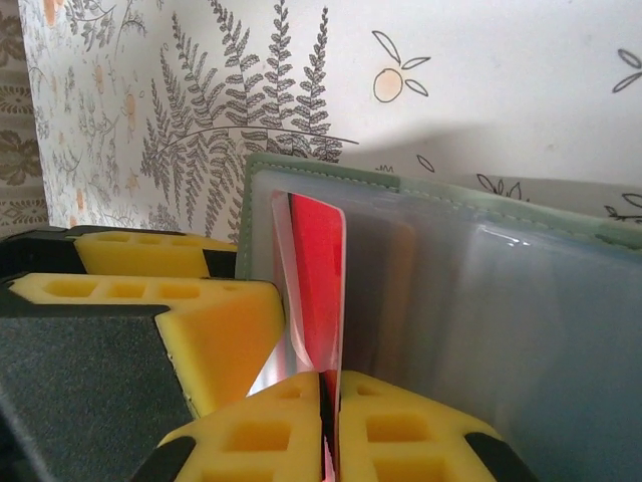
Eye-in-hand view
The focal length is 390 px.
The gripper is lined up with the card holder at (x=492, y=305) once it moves 0.032 m right and 0.028 m up.
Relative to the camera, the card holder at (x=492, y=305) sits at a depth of 0.076 m.
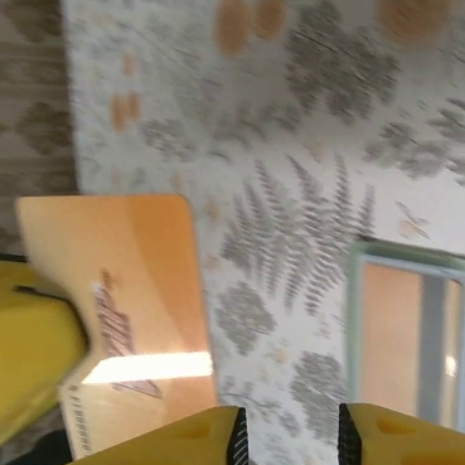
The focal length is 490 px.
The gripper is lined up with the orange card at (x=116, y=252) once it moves 0.040 m left and 0.021 m up.
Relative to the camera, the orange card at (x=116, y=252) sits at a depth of 0.114 m.
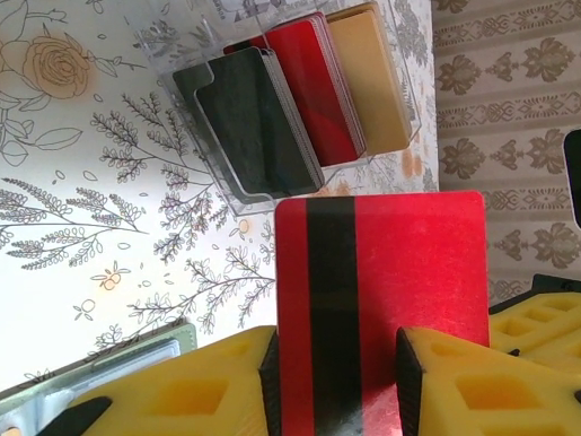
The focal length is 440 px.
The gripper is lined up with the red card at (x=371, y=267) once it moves 0.006 m right and 0.016 m up.
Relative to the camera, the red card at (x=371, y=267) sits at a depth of 0.093 m.
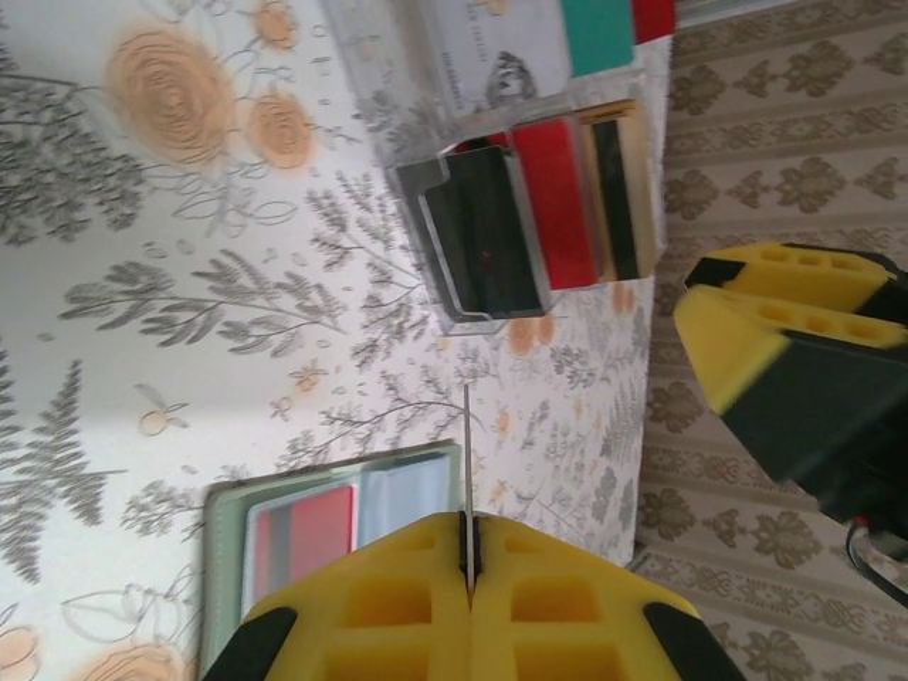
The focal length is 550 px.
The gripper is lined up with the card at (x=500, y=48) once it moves 0.015 m right and 0.082 m up.
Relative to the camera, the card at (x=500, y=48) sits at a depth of 0.235 m.
